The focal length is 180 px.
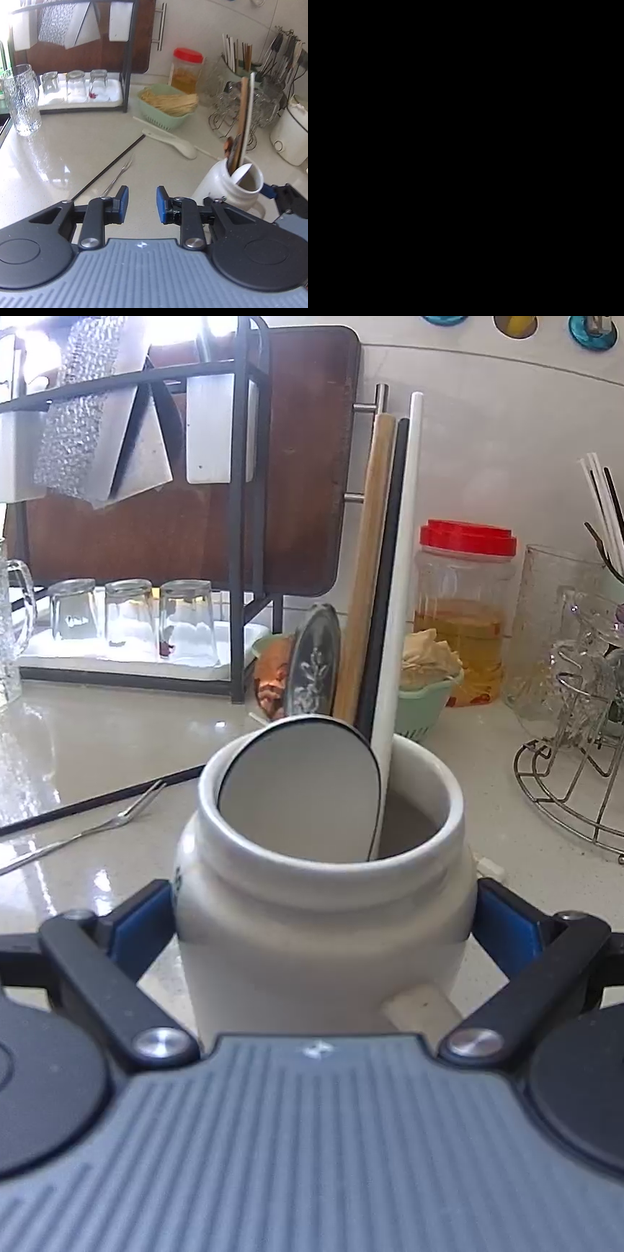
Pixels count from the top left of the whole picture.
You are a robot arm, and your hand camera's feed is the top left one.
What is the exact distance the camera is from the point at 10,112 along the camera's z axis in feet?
0.987

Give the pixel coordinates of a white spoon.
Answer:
(174, 142)

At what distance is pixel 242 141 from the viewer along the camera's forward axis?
23.8 cm

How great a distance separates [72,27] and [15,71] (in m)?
0.172

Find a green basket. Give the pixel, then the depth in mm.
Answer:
[164, 106], 429 mm

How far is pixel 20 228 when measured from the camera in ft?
0.191

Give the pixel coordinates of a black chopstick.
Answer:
(126, 151)

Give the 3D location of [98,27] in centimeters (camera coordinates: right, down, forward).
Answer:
(-12.2, -28.7, 31.0)

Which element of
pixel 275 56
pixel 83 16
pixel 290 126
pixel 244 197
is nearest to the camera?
pixel 244 197

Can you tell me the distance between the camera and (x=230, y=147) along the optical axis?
0.242 metres

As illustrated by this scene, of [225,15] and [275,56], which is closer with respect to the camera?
[225,15]

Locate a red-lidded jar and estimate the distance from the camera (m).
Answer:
[187,70], 0.495 m

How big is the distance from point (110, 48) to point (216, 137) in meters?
0.389

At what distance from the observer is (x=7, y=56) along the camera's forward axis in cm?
31.6

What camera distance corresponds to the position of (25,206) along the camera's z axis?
249mm

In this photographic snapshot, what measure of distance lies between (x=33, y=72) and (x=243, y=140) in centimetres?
46.1

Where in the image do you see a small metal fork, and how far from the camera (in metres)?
(119,174), 0.342 metres

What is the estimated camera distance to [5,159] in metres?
0.299

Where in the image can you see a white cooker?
(297, 132)

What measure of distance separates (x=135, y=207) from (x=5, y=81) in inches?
14.50

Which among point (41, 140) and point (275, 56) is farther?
point (275, 56)

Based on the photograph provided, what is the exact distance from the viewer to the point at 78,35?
308mm

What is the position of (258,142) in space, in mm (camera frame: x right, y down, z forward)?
(348, -37, 516)
